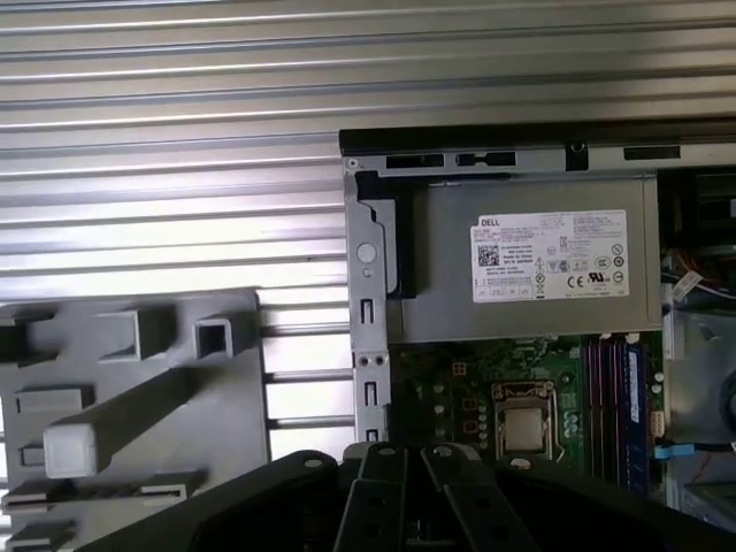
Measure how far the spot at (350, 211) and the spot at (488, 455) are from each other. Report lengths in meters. 0.257
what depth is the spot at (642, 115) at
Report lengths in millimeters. 367
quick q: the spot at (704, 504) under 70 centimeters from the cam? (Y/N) Y
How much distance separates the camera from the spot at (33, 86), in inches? 14.7
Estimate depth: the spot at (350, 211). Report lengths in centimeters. 20.8
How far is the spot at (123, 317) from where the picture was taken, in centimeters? 37.1
